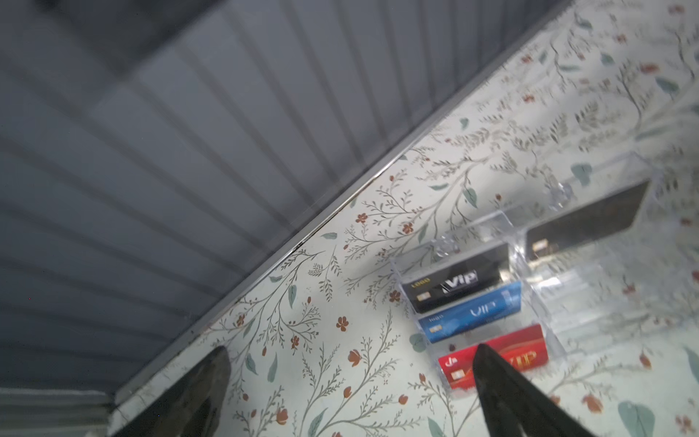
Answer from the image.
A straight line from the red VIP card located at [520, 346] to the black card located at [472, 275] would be 7 cm long.
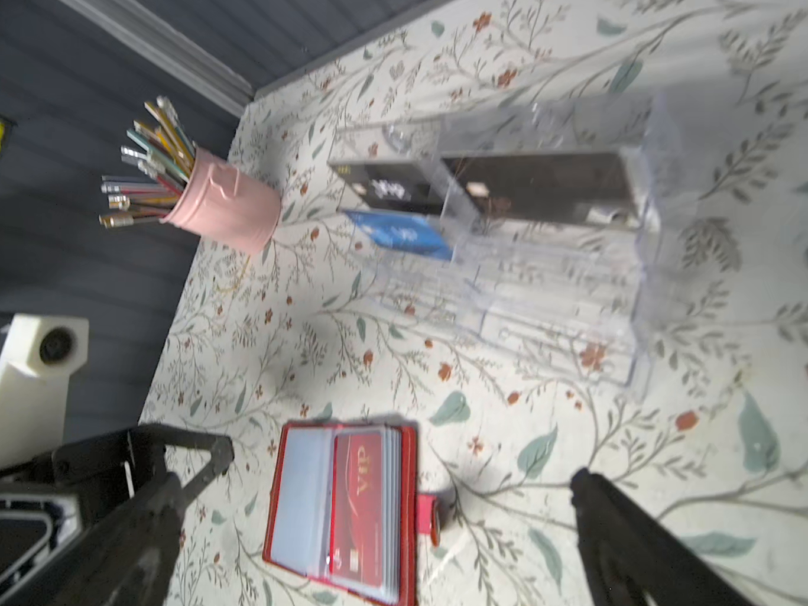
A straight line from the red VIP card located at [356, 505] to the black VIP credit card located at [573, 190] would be 24 cm long.
